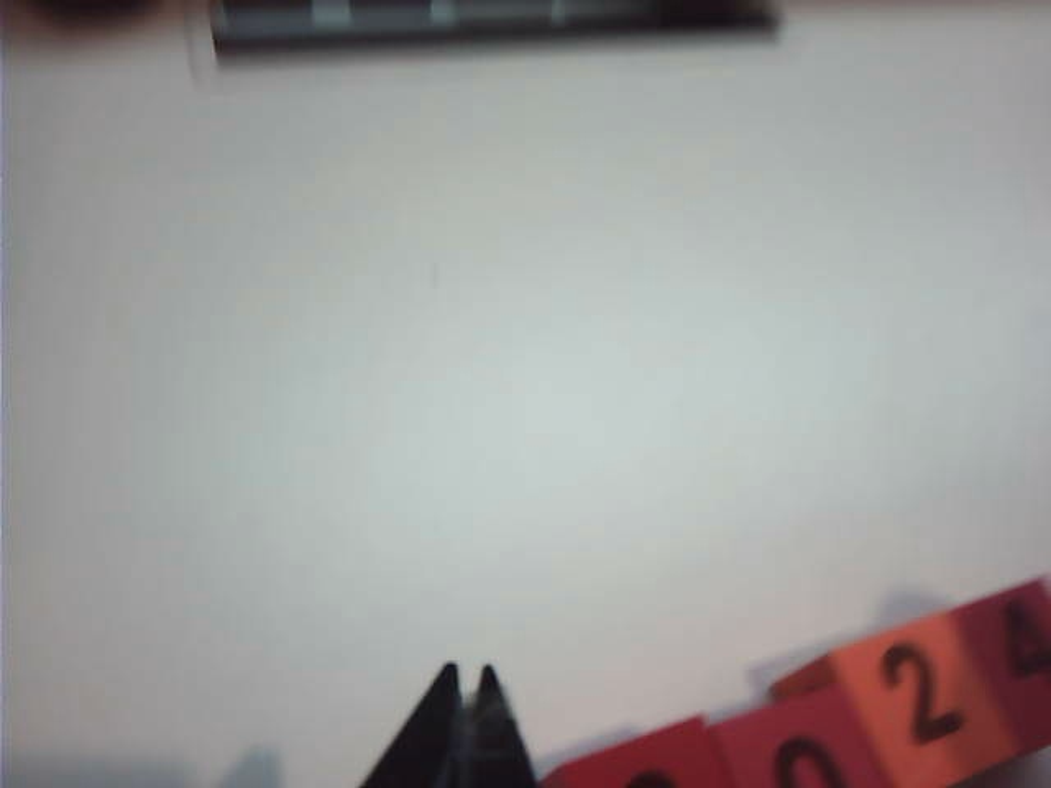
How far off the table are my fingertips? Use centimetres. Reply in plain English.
The tips are 19.1 cm up.

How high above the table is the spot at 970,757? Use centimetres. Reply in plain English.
Its height is 5.3 cm.

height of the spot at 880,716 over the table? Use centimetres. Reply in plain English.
It's 5.3 cm up.

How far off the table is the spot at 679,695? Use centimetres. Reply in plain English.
It's 0.0 cm up.

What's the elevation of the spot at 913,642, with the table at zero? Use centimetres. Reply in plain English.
It's 5.3 cm up.

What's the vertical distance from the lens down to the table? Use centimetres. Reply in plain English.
It's 29.3 cm up.

